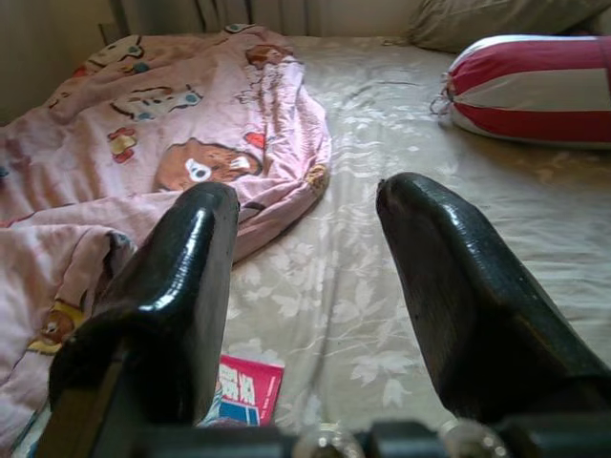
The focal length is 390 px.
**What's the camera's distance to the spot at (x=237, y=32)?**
1156mm

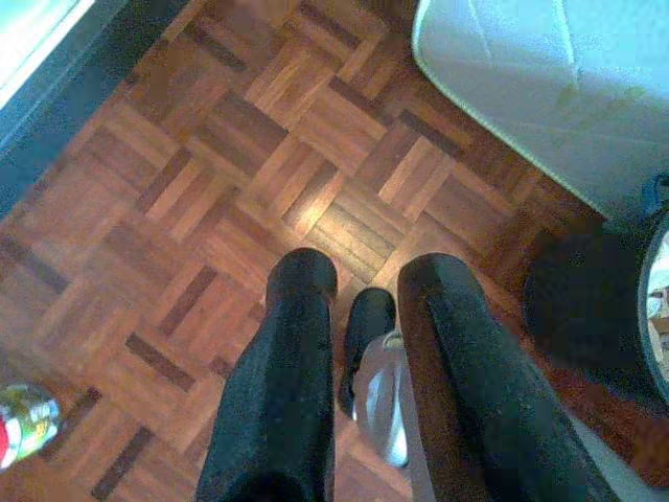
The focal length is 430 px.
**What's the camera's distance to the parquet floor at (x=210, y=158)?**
662mm

